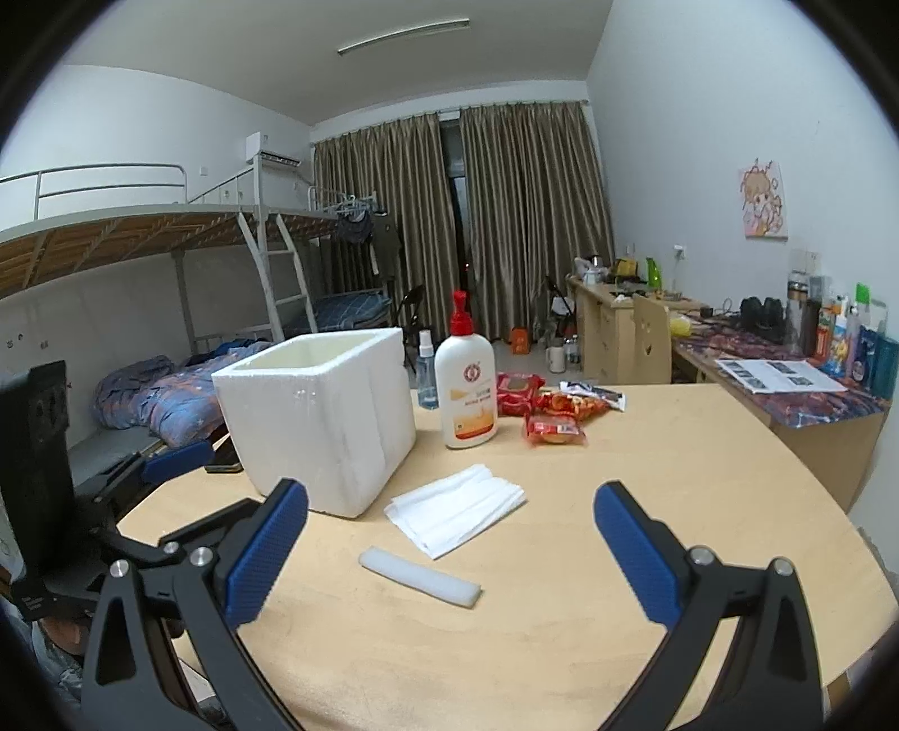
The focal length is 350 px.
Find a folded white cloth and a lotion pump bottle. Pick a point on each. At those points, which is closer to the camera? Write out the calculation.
Folded white cloth: pixel (458, 509), depth: about 32.8 cm
Lotion pump bottle: pixel (467, 383), depth: about 41.7 cm
Depths: 32.8 < 41.7
Answer: folded white cloth
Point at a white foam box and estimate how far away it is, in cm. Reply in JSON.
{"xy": [321, 416], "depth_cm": 28.6}
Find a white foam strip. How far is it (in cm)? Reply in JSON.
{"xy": [419, 577], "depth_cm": 24.6}
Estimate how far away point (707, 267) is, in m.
1.349
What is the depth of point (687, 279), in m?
1.607
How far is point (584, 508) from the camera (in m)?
0.312
